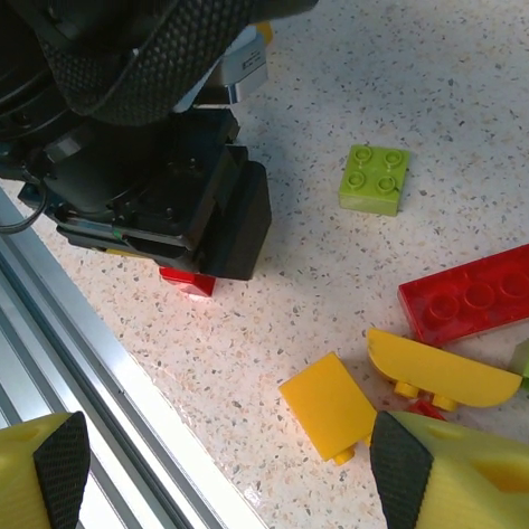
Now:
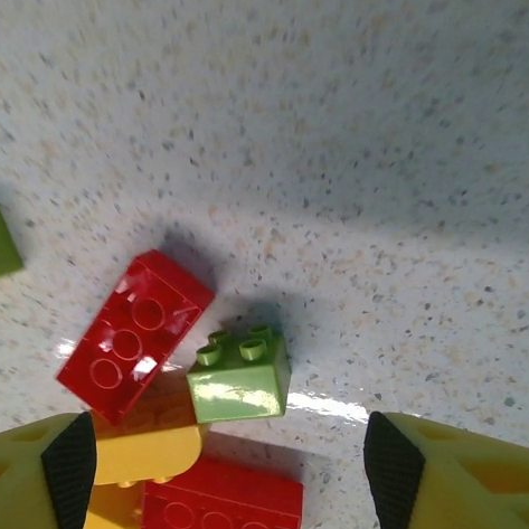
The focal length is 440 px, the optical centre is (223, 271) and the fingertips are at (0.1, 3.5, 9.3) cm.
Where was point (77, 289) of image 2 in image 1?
[428, 251]
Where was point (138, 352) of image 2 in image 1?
[484, 306]
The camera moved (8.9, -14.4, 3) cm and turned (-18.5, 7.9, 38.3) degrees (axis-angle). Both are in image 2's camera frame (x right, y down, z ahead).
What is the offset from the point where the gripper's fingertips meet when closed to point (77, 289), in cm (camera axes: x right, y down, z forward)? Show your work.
In image 1: (428, 251)
Lens distortion: small
Without the rotation = (428, 251) rotated by (18.5, -7.9, -38.3) degrees = (274, 1)
Shift in y = 1 - 289 = -288 px
Pixels from centre = 1 - 271 = -270 px
Depth = (focal length × move down - pixels from centre × move ahead) / shift = (440 × (-14.4) - (-270) × 3) / (-288) = (-6336 - (-810)) / (-288) = -5526 / (-288) = 19.2 cm
Right of the camera = (x - centre x) × depth / focal length = (77 - 223) × 19.2 / 440 = -6.4 cm
Down from the camera = (y - centre y) × depth / focal length = (289 - 271) × 19.2 / 440 = 0.8 cm
Offset = (right, down, depth) - fingertips = (-6.4, 0.8, 19.2) - (0.1, 3.5, 9.3) = (-6.5, -2.7, 9.9) cm
Between the fingers? no
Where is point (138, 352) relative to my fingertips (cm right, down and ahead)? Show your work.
In image 1: (484, 306)
Lens distortion: small
Without the rotation = (484, 306) rotated by (18.5, -7.9, -38.3) degrees = (349, 19)
Shift in y = 19 - 352 = -333 px
Pixels from centre = 19 - 271 = -252 px
Depth = (focal length × move down - pixels from centre × move ahead) / shift = (440 × (-14.4) - (-252) × 3) / (-333) = (-6336 - (-756)) / (-333) = -5580 / (-333) = 16.8 cm
Right of the camera = (x - centre x) × depth / focal length = (138 - 223) × 16.8 / 440 = -3.2 cm
Down from the camera = (y - centre y) × depth / focal length = (352 - 271) × 16.8 / 440 = 3.1 cm
Offset = (right, down, depth) - fingertips = (-3.2, 3.1, 16.8) - (0.1, 3.5, 9.3) = (-3.3, -0.4, 7.5) cm
Between the fingers? no
